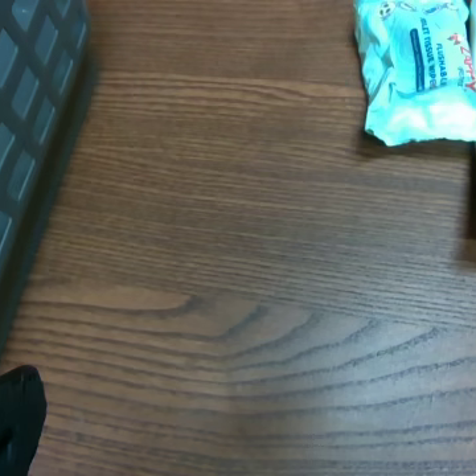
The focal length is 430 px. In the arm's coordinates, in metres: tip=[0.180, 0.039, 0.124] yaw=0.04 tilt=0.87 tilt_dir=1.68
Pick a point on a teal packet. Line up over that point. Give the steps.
Teal packet: pixel (429, 106)
Going straight down, the gripper lands at: (281, 410)
Error right in the image: about 0.088 m
Error up in the image: about 0.164 m
Image right, in the arm's axes = (cos(yaw), sin(yaw)) = (cos(0.04), sin(0.04)) = (0.999, 0.040)
Image up, in the arm's axes = (-sin(yaw), cos(yaw)) = (-0.040, 0.999)
Move = error right * image right + error up * image up = 0.088 * (0.999, 0.040) + 0.164 * (-0.040, 0.999) = (0.081, 0.167) m
New position = tip + move = (0.180, 0.039) + (0.081, 0.167) = (0.261, 0.206) m
Length of the move = sqrt(0.081^2 + 0.167^2) = 0.186 m
Lined up already (within 0.02 m)? 0.186 >= 0.02, so no
